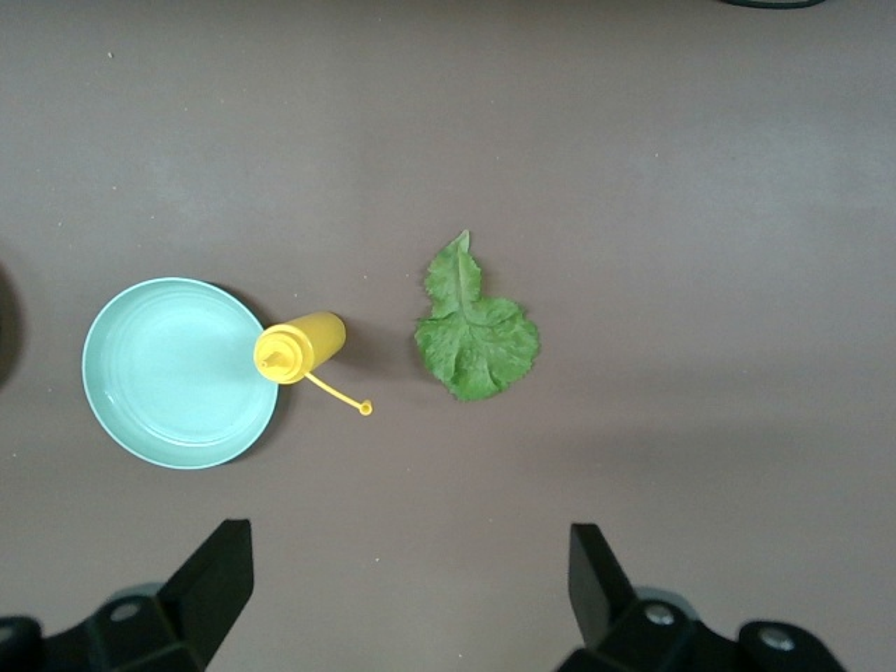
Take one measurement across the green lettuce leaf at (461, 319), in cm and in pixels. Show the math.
Physical span ~ 14.6 cm
Opposite edges: (427, 271), (509, 386)
Apparent span = sqrt((509 - 427)**2 + (386 - 271)**2) = 141 px
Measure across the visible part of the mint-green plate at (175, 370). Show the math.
Physical span ~ 19.8 cm
Opposite edges: (153, 280), (202, 468)
Apparent span = sqrt((202 - 153)**2 + (468 - 280)**2) = 194 px
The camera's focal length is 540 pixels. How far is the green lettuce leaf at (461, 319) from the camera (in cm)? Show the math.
Depth = focal length * physical span / apparent span = 540 * 14.6 / 141 = 55.9 cm
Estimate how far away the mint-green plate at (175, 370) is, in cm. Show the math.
Depth = focal length * physical span / apparent span = 540 * 19.8 / 194 = 55.1 cm
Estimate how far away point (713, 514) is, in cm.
59.0
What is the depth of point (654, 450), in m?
0.58
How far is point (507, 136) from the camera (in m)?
0.53
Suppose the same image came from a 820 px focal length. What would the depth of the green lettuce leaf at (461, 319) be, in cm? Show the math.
Depth = focal length * physical span / apparent span = 820 * 14.6 / 141 = 84.9 cm
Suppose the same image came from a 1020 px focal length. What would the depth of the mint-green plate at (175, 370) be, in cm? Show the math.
Depth = focal length * physical span / apparent span = 1020 * 19.8 / 194 = 104.1 cm
